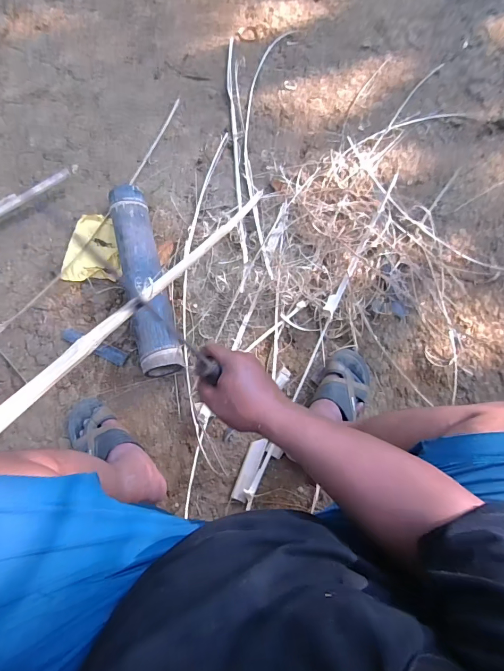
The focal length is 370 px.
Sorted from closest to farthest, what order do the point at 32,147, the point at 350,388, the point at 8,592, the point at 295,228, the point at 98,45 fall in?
1. the point at 8,592
2. the point at 350,388
3. the point at 295,228
4. the point at 32,147
5. the point at 98,45

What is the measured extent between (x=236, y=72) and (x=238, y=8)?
31.7cm

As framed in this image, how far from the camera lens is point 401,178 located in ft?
3.387

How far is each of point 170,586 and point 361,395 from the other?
60.2 cm

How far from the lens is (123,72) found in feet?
3.778

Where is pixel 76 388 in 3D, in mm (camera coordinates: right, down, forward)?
(-408, 123, 860)

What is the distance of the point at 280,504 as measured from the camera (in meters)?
0.775

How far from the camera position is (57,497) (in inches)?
15.95

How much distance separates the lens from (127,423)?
0.842 m

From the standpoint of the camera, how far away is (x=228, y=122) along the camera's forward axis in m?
1.084

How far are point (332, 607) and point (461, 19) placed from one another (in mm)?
1680

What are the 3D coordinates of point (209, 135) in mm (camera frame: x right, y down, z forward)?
(-124, -579, 1069)

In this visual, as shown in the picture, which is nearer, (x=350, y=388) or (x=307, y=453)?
(x=307, y=453)

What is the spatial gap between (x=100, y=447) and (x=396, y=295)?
0.758 meters

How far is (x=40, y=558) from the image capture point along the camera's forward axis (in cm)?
36.1

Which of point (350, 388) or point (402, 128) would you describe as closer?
point (350, 388)

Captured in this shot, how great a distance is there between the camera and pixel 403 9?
123.9 centimetres

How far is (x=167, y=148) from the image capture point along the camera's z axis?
1.058 m

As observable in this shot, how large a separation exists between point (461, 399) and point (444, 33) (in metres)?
1.190

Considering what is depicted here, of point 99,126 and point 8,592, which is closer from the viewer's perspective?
point 8,592

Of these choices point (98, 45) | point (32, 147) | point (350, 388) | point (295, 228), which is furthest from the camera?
point (98, 45)

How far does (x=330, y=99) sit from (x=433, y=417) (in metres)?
1.033

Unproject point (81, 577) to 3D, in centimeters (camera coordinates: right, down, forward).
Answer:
(-17.2, 24.4, 37.1)
